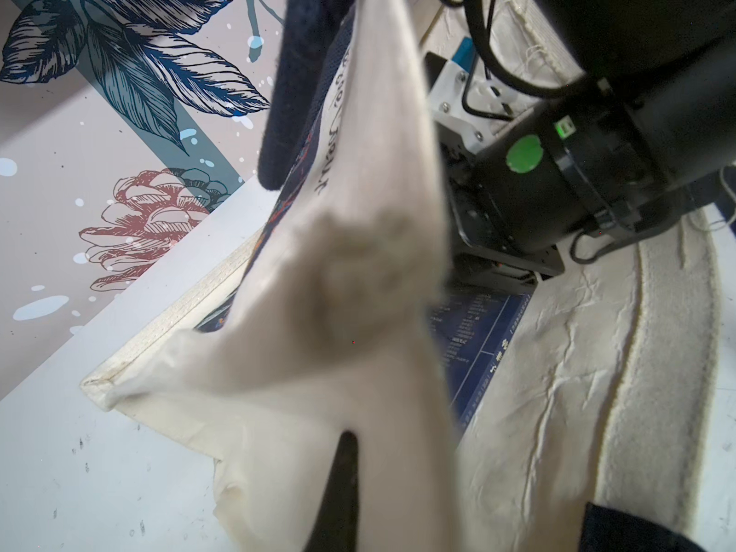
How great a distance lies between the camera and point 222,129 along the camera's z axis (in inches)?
21.72

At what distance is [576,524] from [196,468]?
0.941 feet

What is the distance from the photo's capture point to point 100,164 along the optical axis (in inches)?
17.97

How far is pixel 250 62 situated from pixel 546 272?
605 millimetres

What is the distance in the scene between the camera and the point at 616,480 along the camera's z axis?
0.417ft

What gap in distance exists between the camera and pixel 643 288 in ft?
0.55

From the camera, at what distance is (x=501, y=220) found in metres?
0.15

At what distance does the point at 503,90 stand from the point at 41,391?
650 mm

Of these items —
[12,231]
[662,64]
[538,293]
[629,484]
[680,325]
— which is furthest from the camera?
[12,231]

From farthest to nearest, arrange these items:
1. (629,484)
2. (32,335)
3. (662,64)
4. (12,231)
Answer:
(32,335) → (12,231) → (629,484) → (662,64)

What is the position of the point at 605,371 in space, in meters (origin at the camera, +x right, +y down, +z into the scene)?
(0.113, 0.042, 0.152)

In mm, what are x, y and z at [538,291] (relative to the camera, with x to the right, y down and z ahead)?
(111, 9, 207)

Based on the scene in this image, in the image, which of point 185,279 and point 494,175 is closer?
point 494,175

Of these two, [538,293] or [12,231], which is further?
[12,231]

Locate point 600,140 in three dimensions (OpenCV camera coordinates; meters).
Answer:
(0.087, -0.047, 0.118)

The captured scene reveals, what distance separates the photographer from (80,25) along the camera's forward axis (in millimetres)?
393

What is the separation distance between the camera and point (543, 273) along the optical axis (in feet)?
0.56

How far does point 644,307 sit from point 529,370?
6.2 centimetres

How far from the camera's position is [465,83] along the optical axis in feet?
0.70

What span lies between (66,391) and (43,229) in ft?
0.74

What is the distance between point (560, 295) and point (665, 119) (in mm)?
110

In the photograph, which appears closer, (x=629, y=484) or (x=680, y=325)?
(x=629, y=484)

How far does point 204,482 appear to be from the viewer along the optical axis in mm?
264
